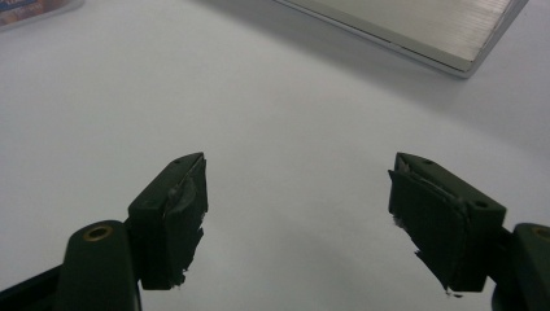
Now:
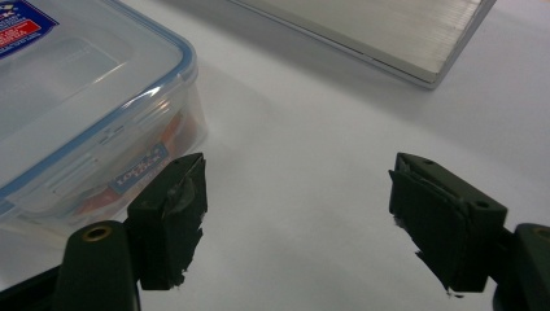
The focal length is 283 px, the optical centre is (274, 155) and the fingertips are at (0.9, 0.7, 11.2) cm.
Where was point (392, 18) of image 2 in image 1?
[422, 4]
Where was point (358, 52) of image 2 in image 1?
[385, 40]
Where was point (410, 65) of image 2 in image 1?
[442, 52]
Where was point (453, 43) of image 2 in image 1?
[490, 28]
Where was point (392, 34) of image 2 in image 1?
[422, 20]
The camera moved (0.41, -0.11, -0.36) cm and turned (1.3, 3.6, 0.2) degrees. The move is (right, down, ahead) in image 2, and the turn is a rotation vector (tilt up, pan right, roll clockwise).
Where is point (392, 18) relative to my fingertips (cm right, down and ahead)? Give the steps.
In image 1: (422, 4)
Lens distortion: small
Corrected for the turn = (422, 4) rotated by (-1.3, -3.6, -0.2) degrees = (398, 16)
Shift in x = 398 - 392 = 6 px, too small to triangulate
Depth ≈ 25.4 cm
Right of the camera ≈ 10.7 cm
Down from the camera ≈ -12.4 cm
Offset = (right, down, depth) - fingertips = (10.7, -12.4, 25.4) - (0.9, 0.7, 11.2) = (9.8, -13.1, 14.2) cm
Between the fingers? no
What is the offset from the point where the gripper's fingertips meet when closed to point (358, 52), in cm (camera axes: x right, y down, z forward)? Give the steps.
In image 1: (385, 40)
Lens distortion: small
Corrected for the turn = (385, 40) rotated by (-1.3, -3.6, -0.2) degrees = (364, 50)
Shift in x = 364 - 358 = 6 px, too small to triangulate
Depth ≈ 23.9 cm
Right of the camera = (x - centre x) * depth / focal length = (358 - 274) * 23.9 / 283 = 7.1 cm
Down from the camera = (y - centre y) * depth / focal length = (52 - 155) * 23.9 / 283 = -8.7 cm
Offset = (right, down, depth) - fingertips = (7.1, -8.7, 23.9) - (0.9, 0.7, 11.2) = (6.2, -9.4, 12.7) cm
Between the fingers? no
